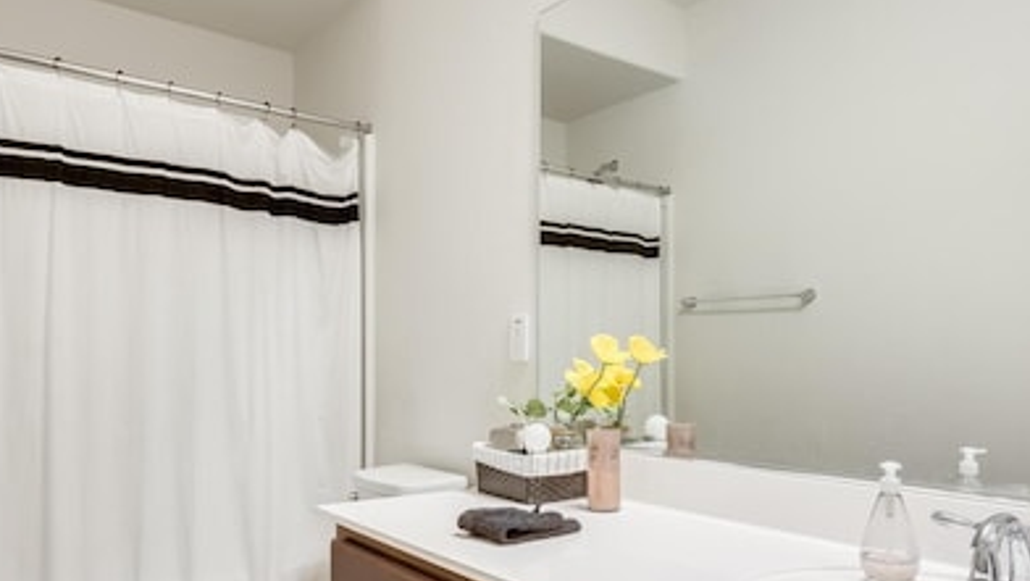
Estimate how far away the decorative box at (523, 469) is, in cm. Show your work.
Endpoints: (474, 471), (586, 476)
Physical span ≈ 23.8 cm
Span in pixels = √((586 - 474)² + (476 - 471)²) = 112 px
Focal length ≈ 740 px
Depth = focal length × physical span / span in pixels = 740 × 23.8 / 112 = 157.2 cm
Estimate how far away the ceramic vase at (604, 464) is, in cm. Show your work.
Endpoints: (604, 426), (604, 513)
Physical span ≈ 17.6 cm
Span in pixels = 513 - 426 = 87 px
Depth = focal length × physical span / span in pixels = 740 × 17.6 / 87 = 149.7 cm
